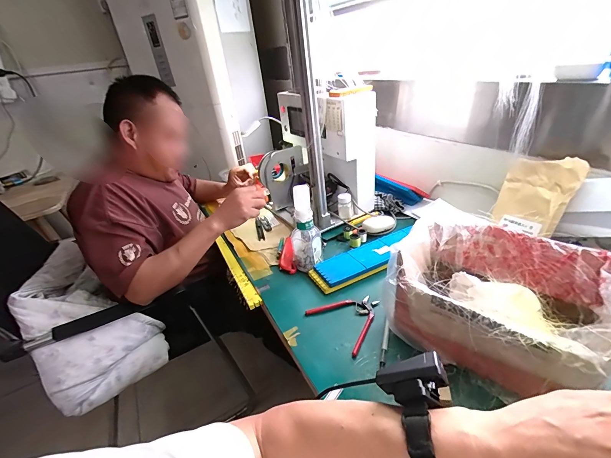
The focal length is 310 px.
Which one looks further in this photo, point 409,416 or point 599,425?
point 409,416

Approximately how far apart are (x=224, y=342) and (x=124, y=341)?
0.268 meters

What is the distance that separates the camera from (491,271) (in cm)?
50.5

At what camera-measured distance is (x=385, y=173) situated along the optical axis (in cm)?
108.9

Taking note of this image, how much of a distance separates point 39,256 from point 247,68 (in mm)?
988

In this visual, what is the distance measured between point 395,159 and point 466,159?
22.5 cm

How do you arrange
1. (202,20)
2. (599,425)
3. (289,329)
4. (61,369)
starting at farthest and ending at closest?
(202,20), (61,369), (289,329), (599,425)

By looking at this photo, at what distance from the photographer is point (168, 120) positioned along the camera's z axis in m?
0.658

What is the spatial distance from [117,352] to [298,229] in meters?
0.495

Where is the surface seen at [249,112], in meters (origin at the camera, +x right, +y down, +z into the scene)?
(-0.241, -0.508, 1.331)

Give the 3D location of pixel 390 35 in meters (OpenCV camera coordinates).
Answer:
(0.292, -0.658, 1.044)

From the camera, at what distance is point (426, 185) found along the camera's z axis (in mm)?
1035

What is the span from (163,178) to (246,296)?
1.383 ft

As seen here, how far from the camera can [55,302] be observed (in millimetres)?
677

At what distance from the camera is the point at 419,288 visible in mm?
468

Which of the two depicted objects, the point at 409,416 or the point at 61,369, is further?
the point at 61,369

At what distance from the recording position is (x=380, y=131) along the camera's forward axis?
1.033 metres

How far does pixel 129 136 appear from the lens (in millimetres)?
745

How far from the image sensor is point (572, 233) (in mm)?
591

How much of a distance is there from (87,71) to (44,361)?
1275 millimetres

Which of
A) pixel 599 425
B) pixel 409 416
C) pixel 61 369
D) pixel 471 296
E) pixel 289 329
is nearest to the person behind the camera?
pixel 599 425

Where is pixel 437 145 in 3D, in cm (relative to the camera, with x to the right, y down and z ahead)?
(41.8, -26.3, 96.8)

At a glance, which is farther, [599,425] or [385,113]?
[385,113]
